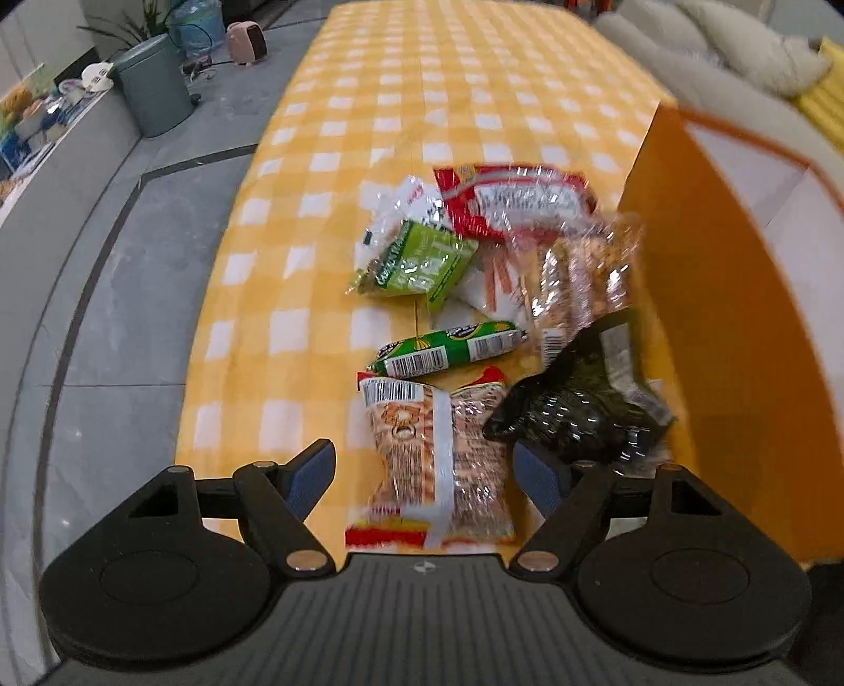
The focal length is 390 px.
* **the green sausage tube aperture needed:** 2.2 cm
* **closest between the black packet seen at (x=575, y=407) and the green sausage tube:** The black packet
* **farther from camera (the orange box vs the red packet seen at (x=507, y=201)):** The red packet
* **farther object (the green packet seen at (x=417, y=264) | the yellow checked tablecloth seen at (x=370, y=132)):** The yellow checked tablecloth
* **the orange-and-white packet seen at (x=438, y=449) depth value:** 17.3 cm
